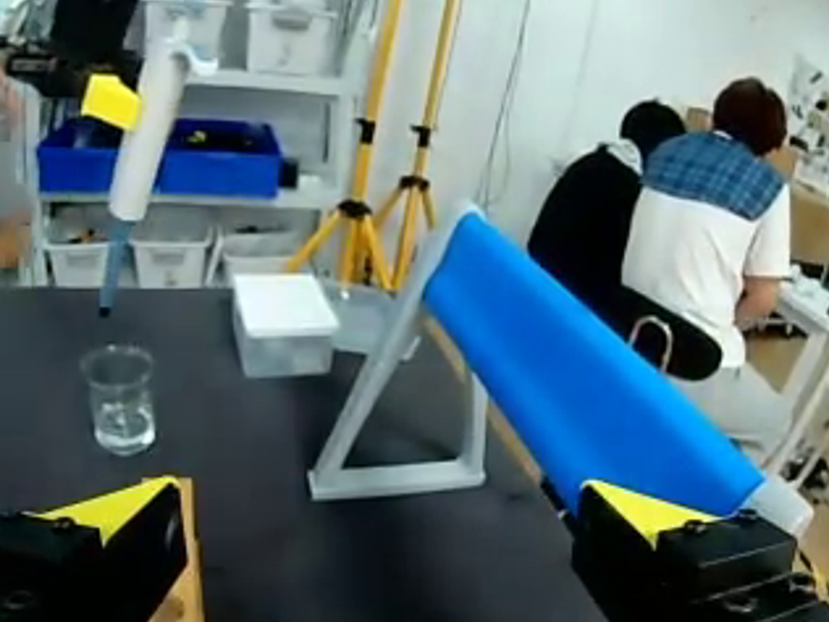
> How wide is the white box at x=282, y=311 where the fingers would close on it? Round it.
Best guess: 11 centimeters.
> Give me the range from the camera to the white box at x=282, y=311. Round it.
It's about 62 centimeters away.
